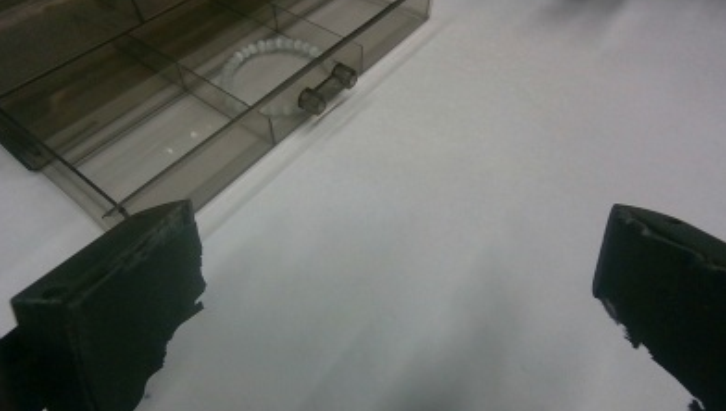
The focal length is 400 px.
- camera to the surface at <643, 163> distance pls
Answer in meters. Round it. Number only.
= 0.20
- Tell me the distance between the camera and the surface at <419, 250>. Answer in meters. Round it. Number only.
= 0.17
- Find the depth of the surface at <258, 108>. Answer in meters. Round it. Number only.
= 0.17
